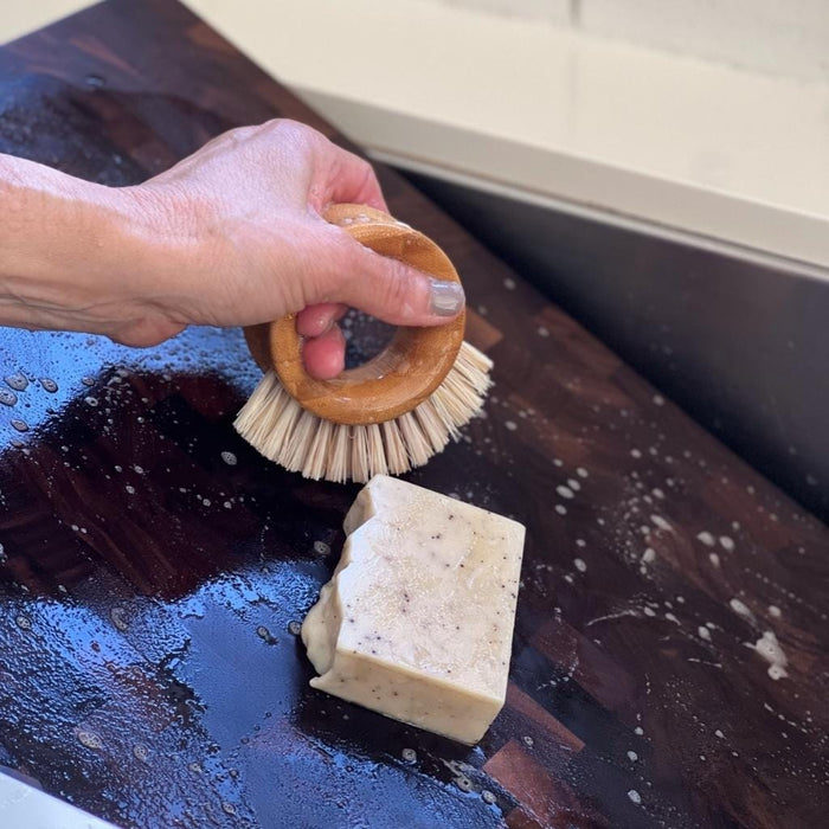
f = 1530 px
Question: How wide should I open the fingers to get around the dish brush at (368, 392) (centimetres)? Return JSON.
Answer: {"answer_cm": 9.0}

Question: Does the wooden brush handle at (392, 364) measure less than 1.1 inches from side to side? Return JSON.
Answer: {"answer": false}

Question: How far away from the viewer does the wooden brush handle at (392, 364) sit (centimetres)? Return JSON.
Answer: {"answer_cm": 54.1}

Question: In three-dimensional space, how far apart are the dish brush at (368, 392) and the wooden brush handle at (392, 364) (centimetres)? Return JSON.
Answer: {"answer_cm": 1.8}

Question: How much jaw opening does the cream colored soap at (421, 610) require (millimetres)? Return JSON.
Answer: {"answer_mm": 64}

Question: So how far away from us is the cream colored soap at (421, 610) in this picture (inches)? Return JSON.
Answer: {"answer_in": 19.0}

